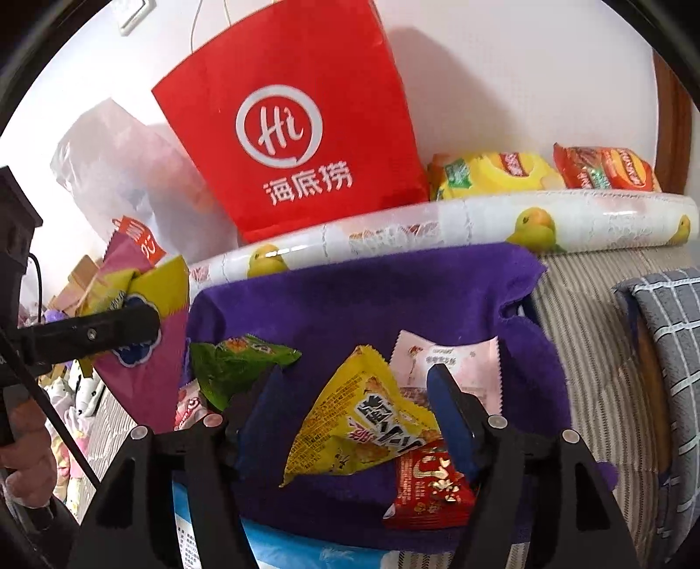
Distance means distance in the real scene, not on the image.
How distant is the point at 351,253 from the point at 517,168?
20.9 centimetres

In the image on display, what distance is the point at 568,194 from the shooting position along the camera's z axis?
0.555 feet

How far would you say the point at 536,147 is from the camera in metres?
0.267

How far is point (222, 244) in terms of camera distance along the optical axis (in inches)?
12.77

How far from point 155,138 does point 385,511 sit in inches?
17.64

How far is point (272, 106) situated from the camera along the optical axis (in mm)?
180

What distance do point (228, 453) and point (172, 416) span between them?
82 millimetres

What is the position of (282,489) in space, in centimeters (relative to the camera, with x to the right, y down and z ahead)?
(-5.1, 13.3, 14.8)

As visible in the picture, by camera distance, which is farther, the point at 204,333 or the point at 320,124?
the point at 204,333

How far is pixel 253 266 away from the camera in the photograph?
0.254 meters

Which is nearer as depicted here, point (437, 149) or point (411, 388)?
point (411, 388)

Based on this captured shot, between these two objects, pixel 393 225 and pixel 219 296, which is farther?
pixel 219 296

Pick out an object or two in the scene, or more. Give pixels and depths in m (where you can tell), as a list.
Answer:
- green packet [239,361]: 0.191 m
- small red packet [427,488]: 0.112 m
- pale pink packet [451,366]
- purple cloth [363,298]: 0.231 m
- yellow snack packet [359,423]: 0.124 m

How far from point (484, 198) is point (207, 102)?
0.872 feet

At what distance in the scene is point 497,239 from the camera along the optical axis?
19.2 centimetres

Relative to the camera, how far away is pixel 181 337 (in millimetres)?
129

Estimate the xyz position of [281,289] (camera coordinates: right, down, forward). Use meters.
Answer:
(-0.071, -0.008, 0.253)

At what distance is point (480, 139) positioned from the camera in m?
0.284
